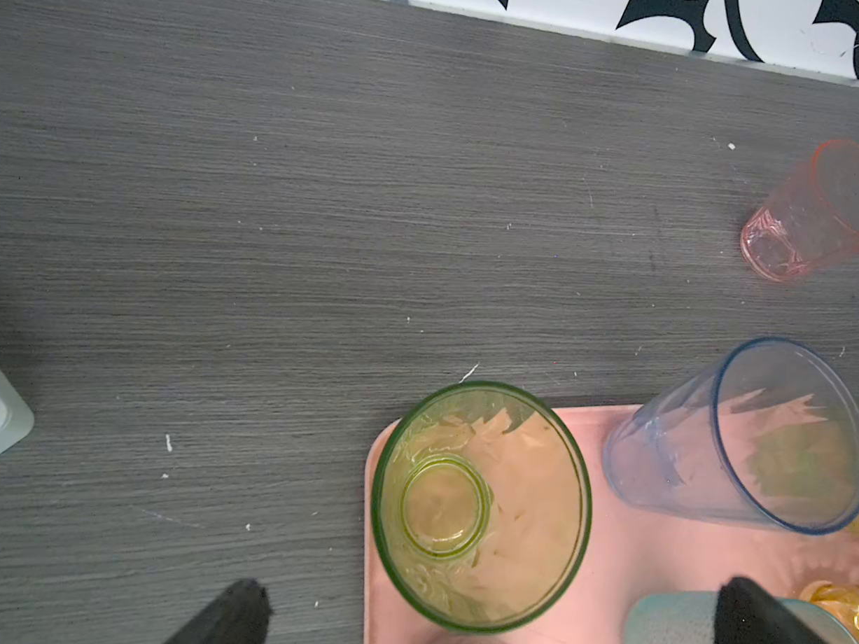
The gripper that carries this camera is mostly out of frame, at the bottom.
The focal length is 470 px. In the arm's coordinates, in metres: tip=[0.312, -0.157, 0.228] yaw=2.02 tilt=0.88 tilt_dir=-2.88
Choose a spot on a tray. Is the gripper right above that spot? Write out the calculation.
Tray: pixel (650, 552)
Where the gripper would land: (406, 567)
Offset right in the picture ≈ 0.166 m
Offset up in the picture ≈ 0.006 m
Picture right, in the arm's axes = (cos(yaw), sin(yaw)) = (cos(2.02), sin(2.02)) = (-0.434, 0.901)
Picture up, in the arm's axes = (-sin(yaw), cos(yaw)) = (-0.901, -0.434)
Move = offset right * picture right + offset up * picture up = 0.166 * (-0.434, 0.901) + 0.006 * (-0.901, -0.434) = (-0.077, 0.147) m
Goal = tip + move = (0.312, -0.157) + (-0.077, 0.147) = (0.235, -0.010) m
Distance to move = sqrt((-0.077)^2 + 0.147^2) = 0.166 m
Lined up (within 0.02 m)? 0.166 >= 0.02, so no
